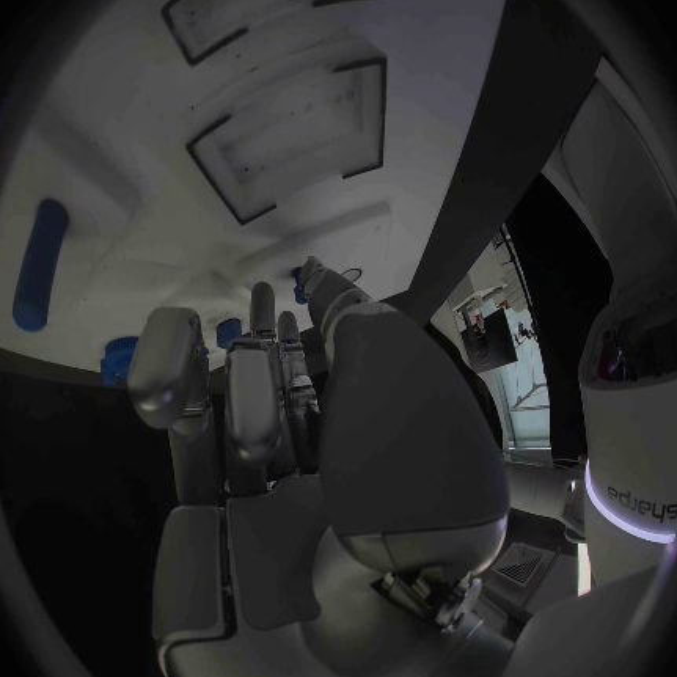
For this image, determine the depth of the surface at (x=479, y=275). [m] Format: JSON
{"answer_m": 1.43}
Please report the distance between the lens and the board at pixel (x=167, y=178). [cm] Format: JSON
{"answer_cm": 6}
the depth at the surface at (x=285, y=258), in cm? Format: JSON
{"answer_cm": 14}
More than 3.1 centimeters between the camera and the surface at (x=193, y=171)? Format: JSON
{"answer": true}
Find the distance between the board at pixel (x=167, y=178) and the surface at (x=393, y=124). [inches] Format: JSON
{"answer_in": 4}
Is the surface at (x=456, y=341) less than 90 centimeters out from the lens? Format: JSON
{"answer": false}
